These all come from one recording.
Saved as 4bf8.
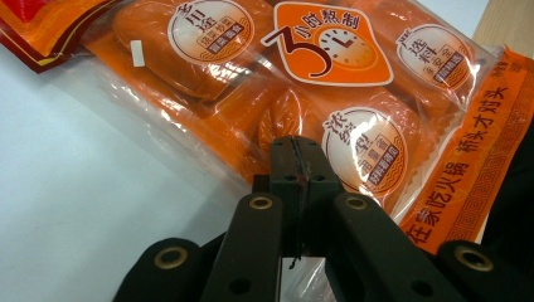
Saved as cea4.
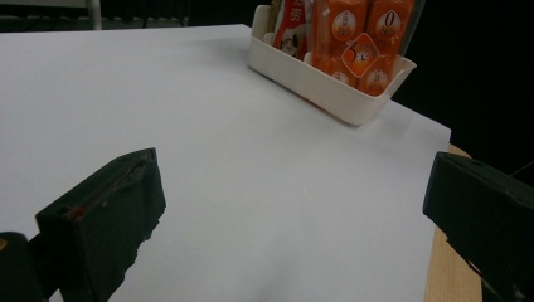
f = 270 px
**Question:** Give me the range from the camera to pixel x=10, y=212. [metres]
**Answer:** 0.163 m.

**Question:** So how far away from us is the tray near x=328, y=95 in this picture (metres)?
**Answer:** 0.378 m.

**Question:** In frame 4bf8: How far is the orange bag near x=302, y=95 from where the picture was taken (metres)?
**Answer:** 0.113 m.

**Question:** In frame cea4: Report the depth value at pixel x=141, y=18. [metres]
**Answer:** 2.286 m.

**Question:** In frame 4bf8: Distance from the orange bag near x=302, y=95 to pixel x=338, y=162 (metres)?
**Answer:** 0.032 m.

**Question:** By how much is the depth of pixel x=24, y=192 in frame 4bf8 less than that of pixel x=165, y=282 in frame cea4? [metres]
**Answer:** 0.055 m.

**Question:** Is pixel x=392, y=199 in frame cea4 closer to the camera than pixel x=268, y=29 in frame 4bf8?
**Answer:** No.

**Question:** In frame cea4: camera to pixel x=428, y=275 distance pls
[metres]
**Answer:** 0.239 m.

